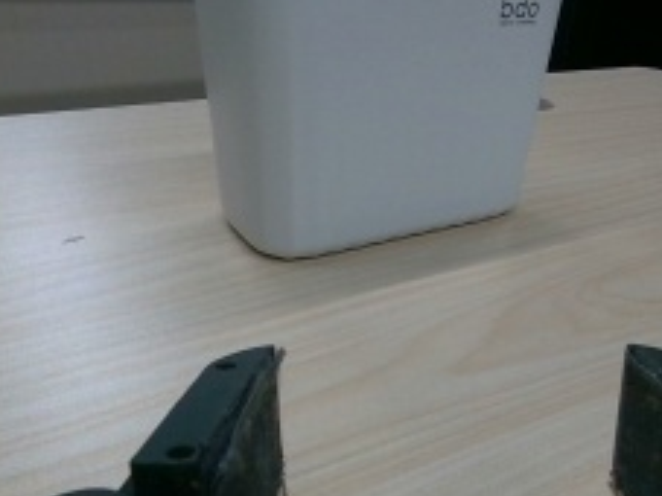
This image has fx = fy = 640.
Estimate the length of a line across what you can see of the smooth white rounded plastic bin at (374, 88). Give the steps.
Real span: about 13.9 cm
Edge pixels: (214, 125), (532, 125)
Apparent span = 532 - 214 = 318 px
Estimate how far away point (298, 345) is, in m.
0.217
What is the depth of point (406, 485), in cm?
16.9
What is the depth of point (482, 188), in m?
0.295
